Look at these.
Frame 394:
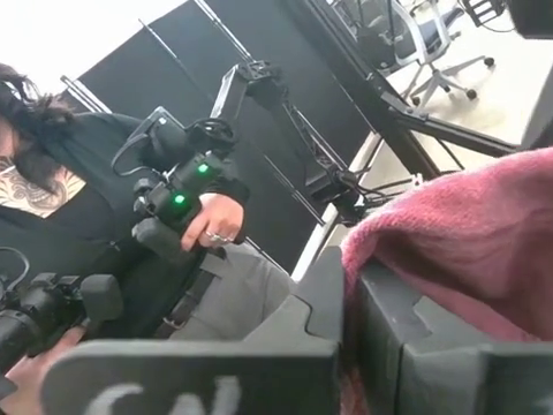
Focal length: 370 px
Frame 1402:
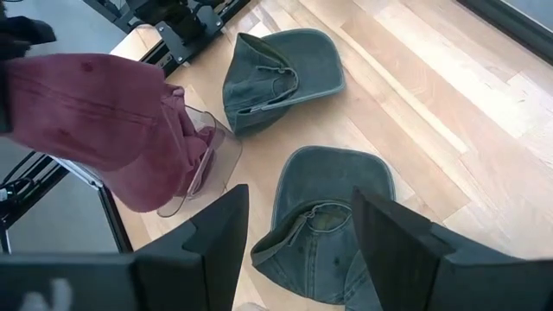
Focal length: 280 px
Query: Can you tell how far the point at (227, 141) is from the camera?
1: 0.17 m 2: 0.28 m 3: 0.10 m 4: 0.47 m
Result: 4
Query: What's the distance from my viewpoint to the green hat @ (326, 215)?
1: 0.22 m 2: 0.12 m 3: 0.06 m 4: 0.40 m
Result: 4
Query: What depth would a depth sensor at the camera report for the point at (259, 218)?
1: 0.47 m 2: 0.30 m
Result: 1
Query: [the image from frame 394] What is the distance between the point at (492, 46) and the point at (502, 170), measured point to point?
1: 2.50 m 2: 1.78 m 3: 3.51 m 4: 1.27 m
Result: 3
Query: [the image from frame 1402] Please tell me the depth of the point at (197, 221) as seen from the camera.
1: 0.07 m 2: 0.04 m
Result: 1
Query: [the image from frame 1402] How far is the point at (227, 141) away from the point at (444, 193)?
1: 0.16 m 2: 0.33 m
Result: 2
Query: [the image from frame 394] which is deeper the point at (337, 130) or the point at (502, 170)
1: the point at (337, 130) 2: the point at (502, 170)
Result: 1
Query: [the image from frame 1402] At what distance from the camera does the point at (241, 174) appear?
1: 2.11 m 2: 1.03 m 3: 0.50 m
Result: 3
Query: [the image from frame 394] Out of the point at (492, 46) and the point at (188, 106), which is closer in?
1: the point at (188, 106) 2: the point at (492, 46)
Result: 1
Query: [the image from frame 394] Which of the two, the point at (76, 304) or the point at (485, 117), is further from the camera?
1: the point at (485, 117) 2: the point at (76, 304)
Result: 1
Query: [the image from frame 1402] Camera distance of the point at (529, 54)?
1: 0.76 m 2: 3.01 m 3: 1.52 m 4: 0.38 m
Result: 4
